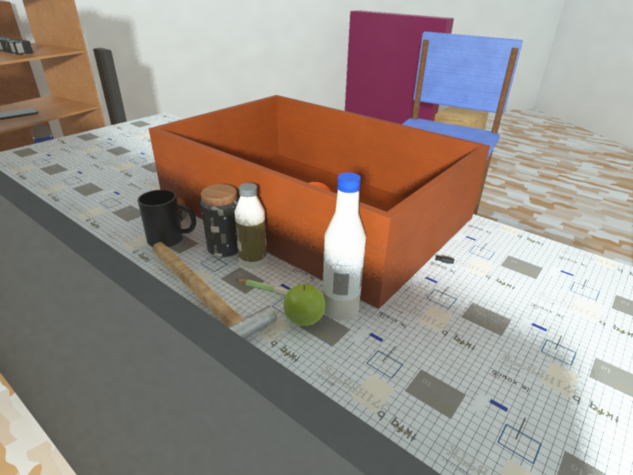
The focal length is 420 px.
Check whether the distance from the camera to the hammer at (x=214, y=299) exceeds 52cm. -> Yes.
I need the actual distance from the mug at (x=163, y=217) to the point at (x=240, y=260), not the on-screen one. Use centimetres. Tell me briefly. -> Somewhere around 17.0cm.
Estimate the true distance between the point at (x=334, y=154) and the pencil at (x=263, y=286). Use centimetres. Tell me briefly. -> My estimate is 51.8cm.
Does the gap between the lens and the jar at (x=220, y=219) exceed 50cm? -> Yes.
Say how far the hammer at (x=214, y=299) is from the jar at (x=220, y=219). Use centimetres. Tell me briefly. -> Straight line: 15.9cm.
